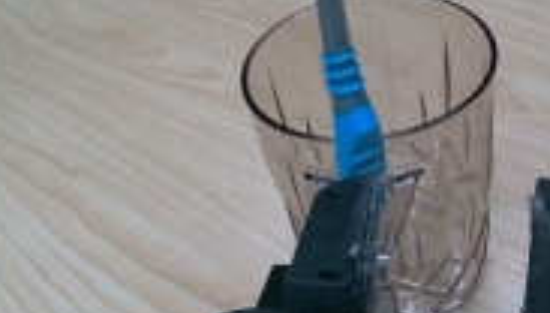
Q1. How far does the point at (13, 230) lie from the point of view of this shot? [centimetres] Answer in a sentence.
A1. From where the picture was taken, the point at (13, 230) is about 33.4 centimetres away.

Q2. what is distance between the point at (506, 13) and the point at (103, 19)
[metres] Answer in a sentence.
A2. The point at (506, 13) and the point at (103, 19) sit about 0.265 metres from each other.

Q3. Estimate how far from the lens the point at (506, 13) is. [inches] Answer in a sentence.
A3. The point at (506, 13) appears at a camera distance of 14.9 inches.

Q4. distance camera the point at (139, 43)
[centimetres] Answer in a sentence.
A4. Seen from the camera, the point at (139, 43) lies at a depth of 43.8 centimetres.

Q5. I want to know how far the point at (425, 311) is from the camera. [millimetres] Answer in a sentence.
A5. Relative to the camera, the point at (425, 311) sits at a depth of 227 millimetres.

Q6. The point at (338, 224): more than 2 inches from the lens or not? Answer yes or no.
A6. yes

